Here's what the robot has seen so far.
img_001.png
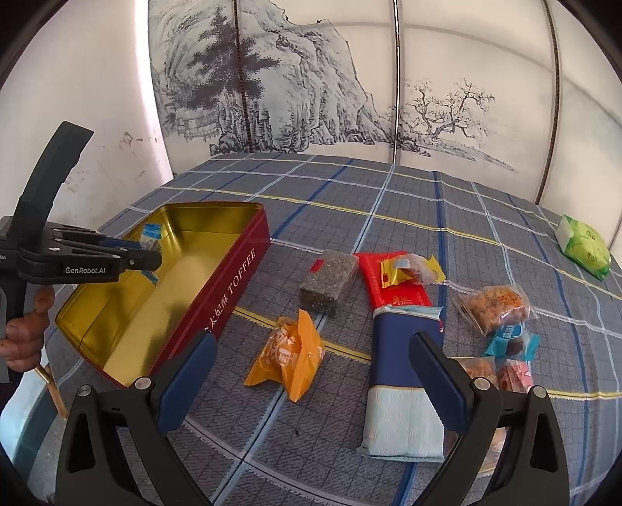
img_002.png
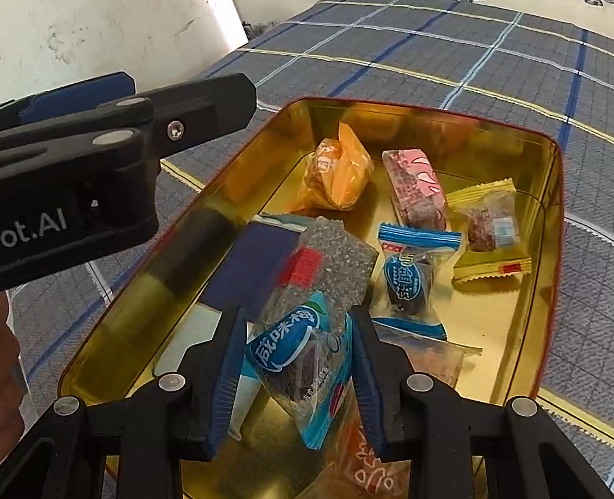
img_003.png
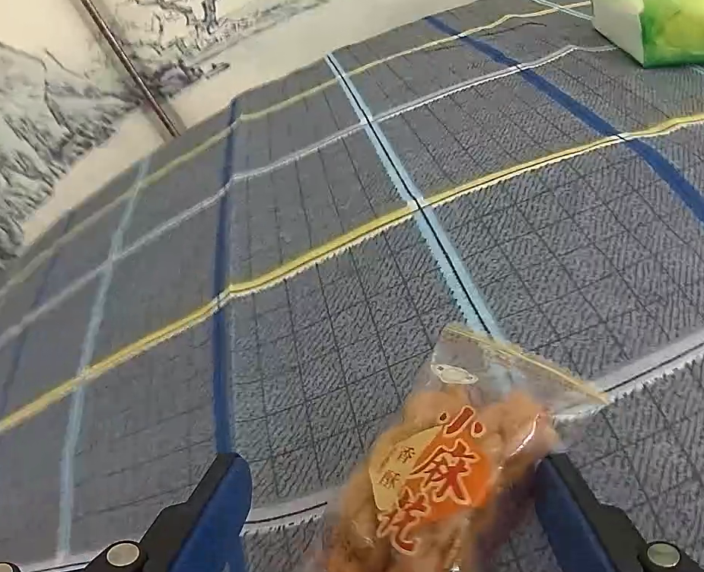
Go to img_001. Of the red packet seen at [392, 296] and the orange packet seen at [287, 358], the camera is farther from the red packet.
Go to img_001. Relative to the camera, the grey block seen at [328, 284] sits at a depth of 20 centimetres.
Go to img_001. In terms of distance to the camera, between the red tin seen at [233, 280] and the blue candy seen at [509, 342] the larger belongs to the red tin.
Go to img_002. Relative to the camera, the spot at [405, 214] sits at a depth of 17 centimetres.
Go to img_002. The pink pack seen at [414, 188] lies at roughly 18 centimetres from the camera.
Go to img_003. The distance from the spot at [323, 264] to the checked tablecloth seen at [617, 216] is 13 centimetres.
